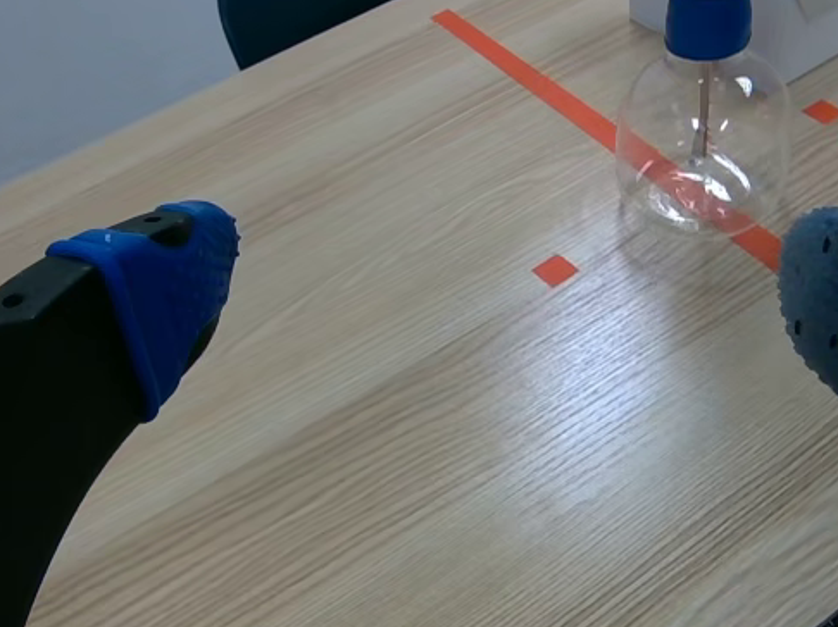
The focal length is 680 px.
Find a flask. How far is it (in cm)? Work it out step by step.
Pixel: (702, 124)
Edges: (633, 84), (783, 84)
Apparent span = 783 - 633 = 150 px
True span ≈ 7.4 cm
Depth = focal length · true span / apparent span = 680 · 7.4 / 150 = 33.5 cm
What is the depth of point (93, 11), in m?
1.488
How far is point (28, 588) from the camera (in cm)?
7.3
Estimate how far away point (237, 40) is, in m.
0.662
